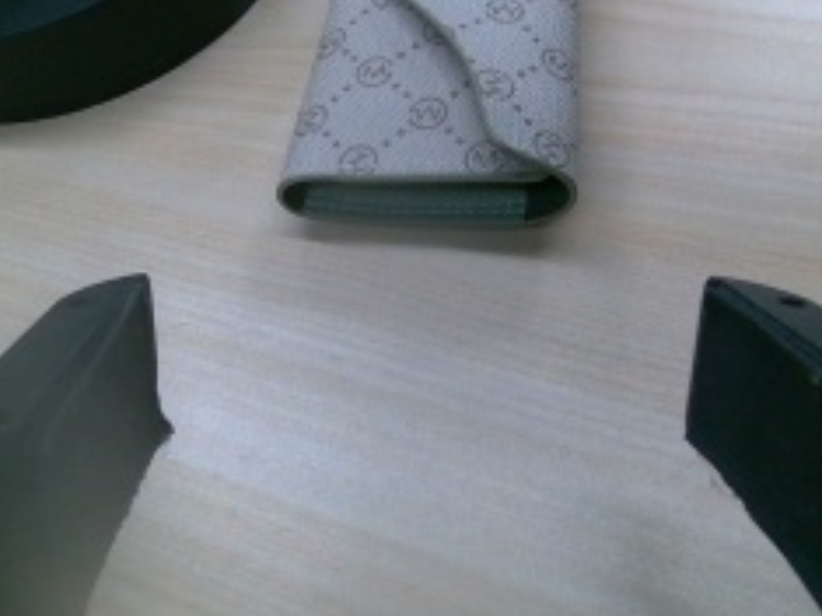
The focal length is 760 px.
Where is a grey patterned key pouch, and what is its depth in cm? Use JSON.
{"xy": [435, 124], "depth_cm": 16.2}
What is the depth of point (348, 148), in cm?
16.5
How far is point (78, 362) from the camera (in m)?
0.08
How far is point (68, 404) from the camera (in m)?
0.07
